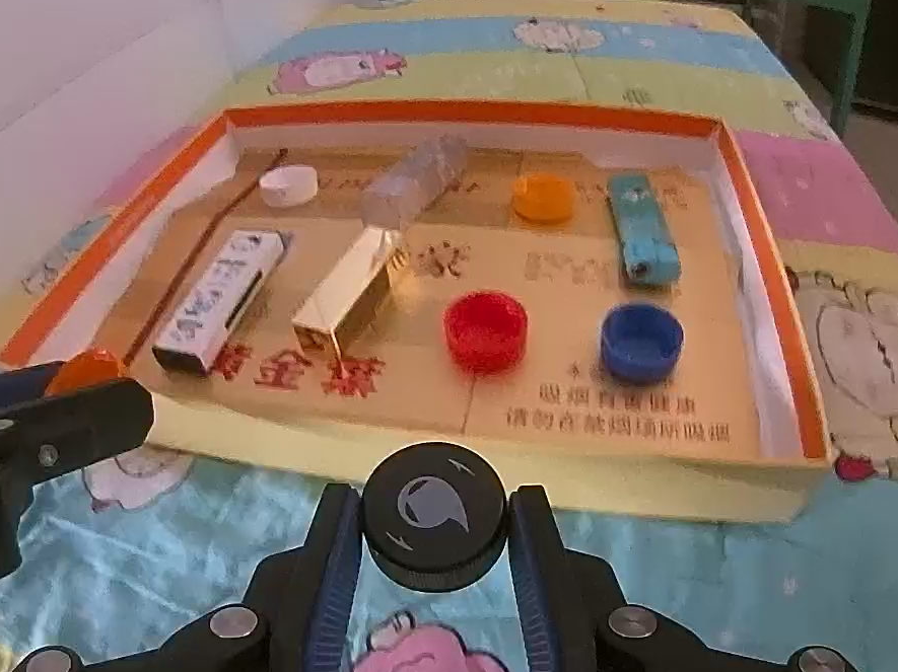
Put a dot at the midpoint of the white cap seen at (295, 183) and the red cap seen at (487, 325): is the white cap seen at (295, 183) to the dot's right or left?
left

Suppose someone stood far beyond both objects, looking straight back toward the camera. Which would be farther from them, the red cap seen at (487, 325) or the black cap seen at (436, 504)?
the black cap

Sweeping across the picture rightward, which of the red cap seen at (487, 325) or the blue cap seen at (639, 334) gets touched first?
the red cap

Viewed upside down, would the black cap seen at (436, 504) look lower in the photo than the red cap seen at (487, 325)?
no

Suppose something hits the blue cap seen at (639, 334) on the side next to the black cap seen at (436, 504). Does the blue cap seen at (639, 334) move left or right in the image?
right

